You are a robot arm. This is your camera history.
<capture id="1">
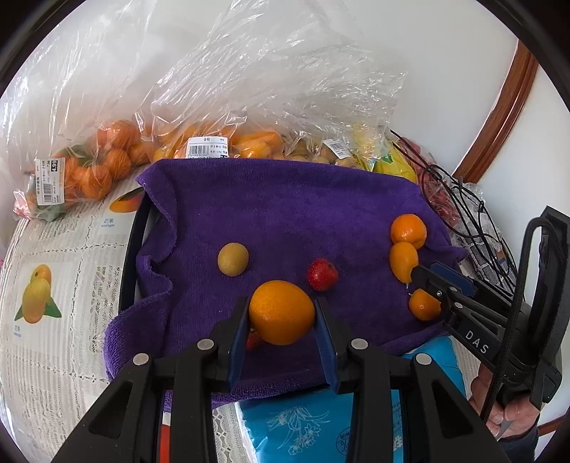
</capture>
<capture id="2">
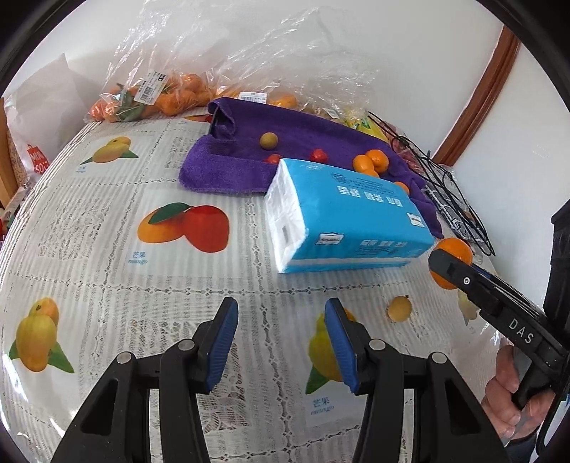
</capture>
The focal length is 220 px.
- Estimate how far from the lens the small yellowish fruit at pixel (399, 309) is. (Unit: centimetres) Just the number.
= 16.7
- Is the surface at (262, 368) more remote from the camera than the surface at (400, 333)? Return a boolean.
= False
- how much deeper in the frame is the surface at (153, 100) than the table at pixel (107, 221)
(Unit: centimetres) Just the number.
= 8.1
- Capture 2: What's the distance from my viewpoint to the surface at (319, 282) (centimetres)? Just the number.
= 18.4
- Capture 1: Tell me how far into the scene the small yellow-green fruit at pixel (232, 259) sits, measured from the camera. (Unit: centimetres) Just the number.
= 15.8
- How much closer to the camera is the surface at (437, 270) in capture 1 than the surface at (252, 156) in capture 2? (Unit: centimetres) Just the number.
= 7.6
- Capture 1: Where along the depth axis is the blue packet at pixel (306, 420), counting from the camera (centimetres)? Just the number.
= 7.7
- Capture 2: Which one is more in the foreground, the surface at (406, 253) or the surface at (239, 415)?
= surface at (239, 415)
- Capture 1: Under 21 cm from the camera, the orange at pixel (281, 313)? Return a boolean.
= True
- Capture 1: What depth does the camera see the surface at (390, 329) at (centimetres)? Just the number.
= 17.1
